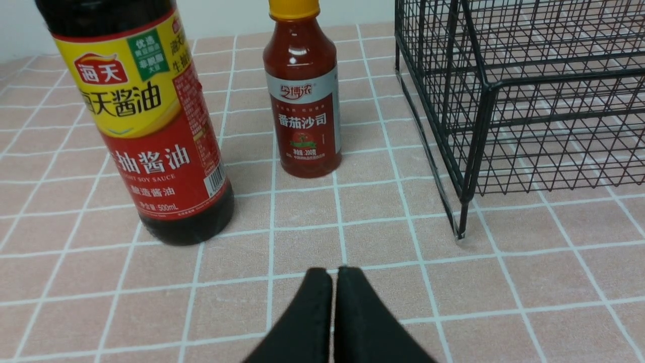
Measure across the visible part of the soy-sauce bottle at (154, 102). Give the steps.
Physical size ≈ 5.9 cm
Endpoints: (98, 130), (199, 81)
Size in pixels = sqrt((199 - 98)^2 + (130 - 81)^2) = 112 px
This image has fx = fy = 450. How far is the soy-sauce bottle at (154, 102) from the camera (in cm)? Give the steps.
Depth = focal length * physical size / size in pixels = 450 * 5.9 / 112 = 23.7 cm
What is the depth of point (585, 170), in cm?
33.4
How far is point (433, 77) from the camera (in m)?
0.378
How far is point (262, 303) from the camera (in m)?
0.271
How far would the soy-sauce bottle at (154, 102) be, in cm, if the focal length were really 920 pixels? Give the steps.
Depth = focal length * physical size / size in pixels = 920 * 5.9 / 112 = 48.5 cm
